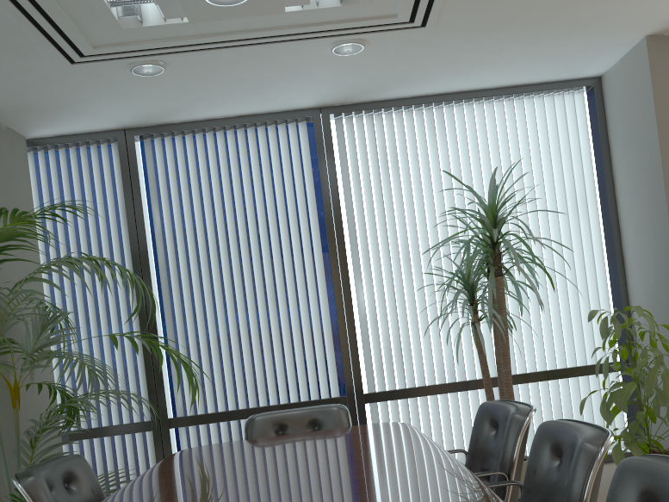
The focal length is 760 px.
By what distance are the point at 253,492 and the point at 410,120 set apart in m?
3.96

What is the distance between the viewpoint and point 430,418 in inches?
232

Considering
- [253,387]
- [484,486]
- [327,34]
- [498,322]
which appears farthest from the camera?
[253,387]

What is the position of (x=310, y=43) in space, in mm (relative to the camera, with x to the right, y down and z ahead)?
(-142, -1241, 4700)

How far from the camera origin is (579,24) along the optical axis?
4.89 meters

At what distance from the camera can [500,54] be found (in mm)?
5298

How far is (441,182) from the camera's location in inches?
240

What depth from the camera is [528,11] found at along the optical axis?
459cm

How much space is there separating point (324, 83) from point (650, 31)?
2233 millimetres

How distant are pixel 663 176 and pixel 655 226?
1.25 feet

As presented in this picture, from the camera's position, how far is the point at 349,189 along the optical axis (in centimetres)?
608

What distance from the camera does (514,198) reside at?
20.0ft

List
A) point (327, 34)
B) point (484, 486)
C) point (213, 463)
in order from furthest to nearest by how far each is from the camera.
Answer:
point (327, 34) → point (213, 463) → point (484, 486)

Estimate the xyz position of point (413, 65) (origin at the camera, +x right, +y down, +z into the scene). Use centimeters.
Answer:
(54, -126, 530)

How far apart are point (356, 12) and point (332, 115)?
1793 mm

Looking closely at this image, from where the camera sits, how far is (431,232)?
6.08 m

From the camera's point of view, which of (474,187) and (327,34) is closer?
(327,34)

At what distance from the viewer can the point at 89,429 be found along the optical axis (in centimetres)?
581

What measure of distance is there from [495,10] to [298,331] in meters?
2.77

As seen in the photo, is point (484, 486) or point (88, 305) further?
point (88, 305)

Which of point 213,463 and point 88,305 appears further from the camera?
point 88,305

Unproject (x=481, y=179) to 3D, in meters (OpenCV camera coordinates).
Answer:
(1.18, -0.57, 6.10)

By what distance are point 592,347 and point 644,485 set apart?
413cm
